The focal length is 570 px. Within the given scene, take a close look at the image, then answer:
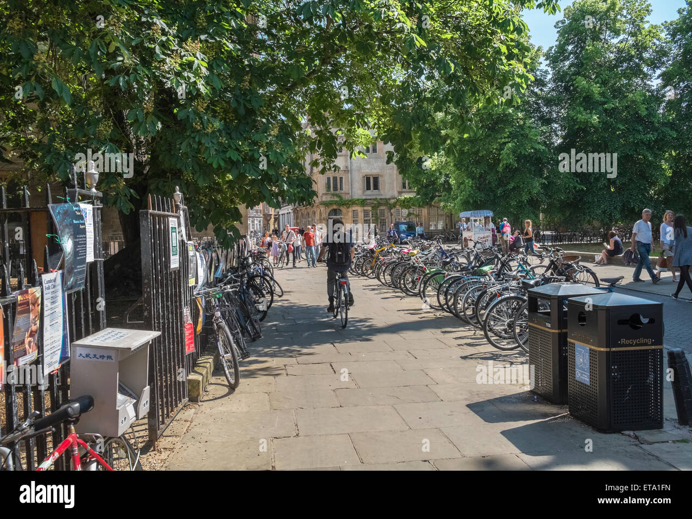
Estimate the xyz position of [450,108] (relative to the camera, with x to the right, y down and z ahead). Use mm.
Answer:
(1966, -2852, 10823)

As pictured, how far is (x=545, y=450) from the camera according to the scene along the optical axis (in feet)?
14.6

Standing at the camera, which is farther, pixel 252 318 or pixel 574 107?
pixel 574 107

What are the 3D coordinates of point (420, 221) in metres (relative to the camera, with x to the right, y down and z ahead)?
(7.73, -3.92, 59.64)

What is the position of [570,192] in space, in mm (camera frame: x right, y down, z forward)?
(12575, -3721, 32112)

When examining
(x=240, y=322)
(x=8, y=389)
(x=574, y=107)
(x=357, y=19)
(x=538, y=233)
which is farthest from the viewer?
(x=538, y=233)

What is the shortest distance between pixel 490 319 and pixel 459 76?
432 cm

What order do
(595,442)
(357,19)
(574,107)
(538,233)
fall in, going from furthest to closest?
(538,233)
(574,107)
(357,19)
(595,442)

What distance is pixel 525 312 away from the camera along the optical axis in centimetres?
762

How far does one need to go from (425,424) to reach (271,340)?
4.46m

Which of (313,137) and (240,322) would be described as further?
(313,137)

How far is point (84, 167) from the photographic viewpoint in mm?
8221

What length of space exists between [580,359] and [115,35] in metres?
6.18

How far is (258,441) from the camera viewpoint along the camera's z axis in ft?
15.5

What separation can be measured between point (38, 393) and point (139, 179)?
26.3 feet

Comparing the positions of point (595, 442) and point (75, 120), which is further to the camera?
point (75, 120)

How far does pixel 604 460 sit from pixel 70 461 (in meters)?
3.64

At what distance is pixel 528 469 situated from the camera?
4080mm

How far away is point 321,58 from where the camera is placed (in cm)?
1043

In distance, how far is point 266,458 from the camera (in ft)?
14.3

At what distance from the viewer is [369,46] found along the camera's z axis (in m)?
9.16

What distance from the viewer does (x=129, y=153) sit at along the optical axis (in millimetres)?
10143

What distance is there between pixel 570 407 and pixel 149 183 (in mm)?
7089
